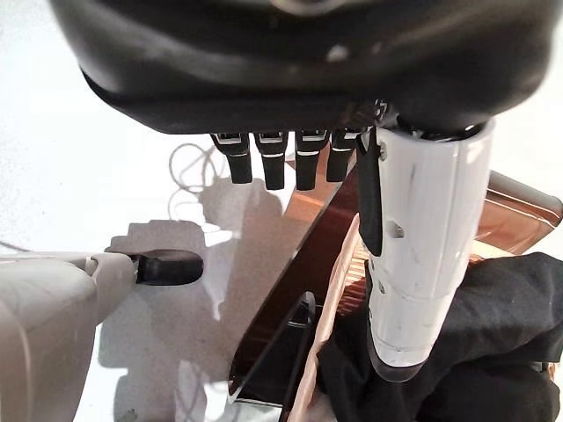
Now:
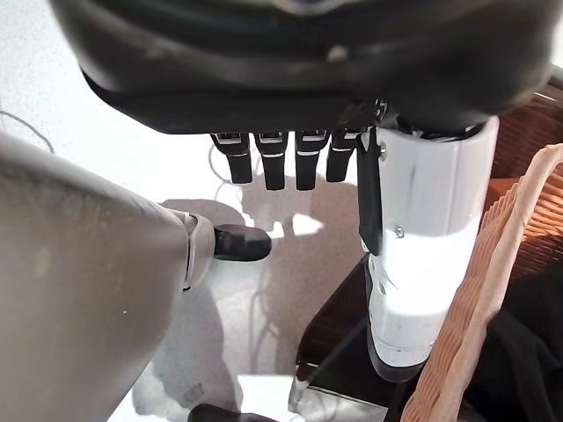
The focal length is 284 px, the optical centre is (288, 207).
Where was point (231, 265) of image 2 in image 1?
[163, 290]
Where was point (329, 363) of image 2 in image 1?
[251, 376]
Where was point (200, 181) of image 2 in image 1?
[128, 208]
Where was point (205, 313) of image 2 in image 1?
[136, 339]
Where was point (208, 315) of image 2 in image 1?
[139, 340]
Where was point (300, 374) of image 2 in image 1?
[232, 389]
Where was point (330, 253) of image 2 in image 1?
[261, 270]
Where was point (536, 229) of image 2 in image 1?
hidden
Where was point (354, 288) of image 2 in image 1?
[274, 306]
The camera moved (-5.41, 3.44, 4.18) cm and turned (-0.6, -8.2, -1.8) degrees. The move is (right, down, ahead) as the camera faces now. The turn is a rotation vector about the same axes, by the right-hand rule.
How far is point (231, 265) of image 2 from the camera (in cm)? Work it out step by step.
Same point in image 1: (163, 290)
Lens distortion: small
Corrected for the turn = (163, 290) rotated by (0.6, 8.2, 1.8) degrees = (207, 280)
Disparity in x = 207 - 231 = -24 px
Pixels from centre = 207 - 288 = -81 px
Depth = (focal length × move right - pixels from centre × move ahead) / disparity = (284 × (-5.41) - (-81) × 4.18) / (-24) = (-1536.44 - (-338.58)) / (-24) = -1197.86 / (-24) = 49.9 cm
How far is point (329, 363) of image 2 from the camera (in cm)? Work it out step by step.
Same point in image 1: (251, 376)
Lens distortion: small
Corrected for the turn = (251, 376) rotated by (0.6, 8.2, 1.8) degrees = (287, 370)
Disparity in x = 287 - 329 = -42 px
Pixels from centre = 287 - 288 = -1 px
Depth = (focal length × move right - pixels from centre × move ahead) / disparity = (284 × (-5.41) - (-1) × 4.18) / (-42) = (-1536.44 - (-4.18)) / (-42) = -1532.26 / (-42) = 36.5 cm
